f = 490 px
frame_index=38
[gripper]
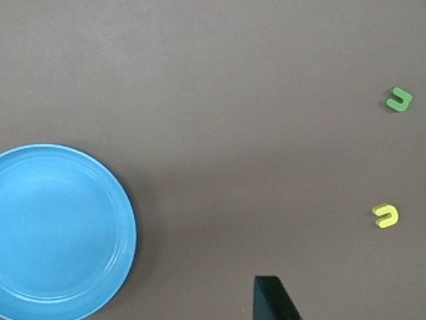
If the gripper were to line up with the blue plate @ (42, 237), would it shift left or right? Left.
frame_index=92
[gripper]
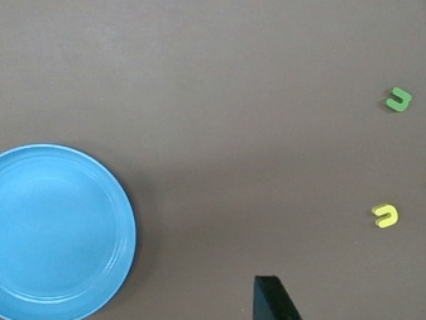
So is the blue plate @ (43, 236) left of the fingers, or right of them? Left.
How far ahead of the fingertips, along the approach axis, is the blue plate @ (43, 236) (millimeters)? Around 366 mm.
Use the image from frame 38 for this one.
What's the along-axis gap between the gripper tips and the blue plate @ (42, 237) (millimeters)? Around 366 mm.
